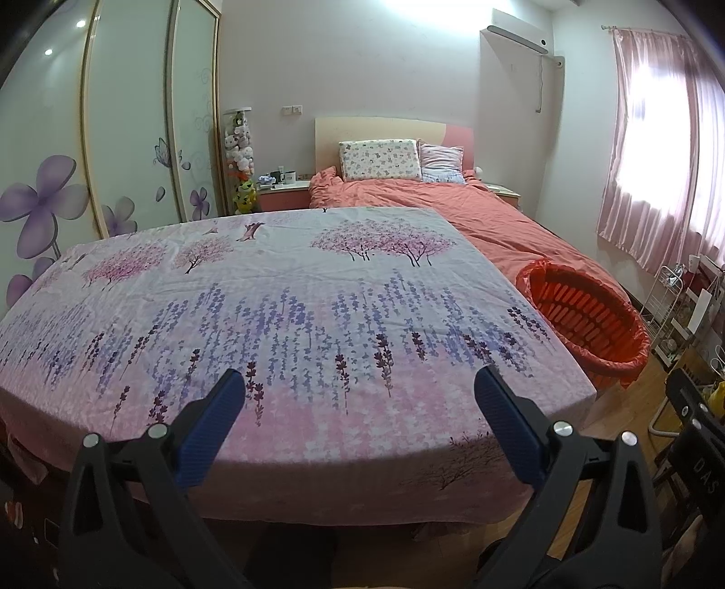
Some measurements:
camera range to point (263, 112)	1.90 meters
straight-line distance point (382, 350) to point (435, 438)	0.10 meters
lens-to-point (582, 234) distance	2.17 meters
farther object (point (478, 445) | point (363, 80))	Point (363, 80)
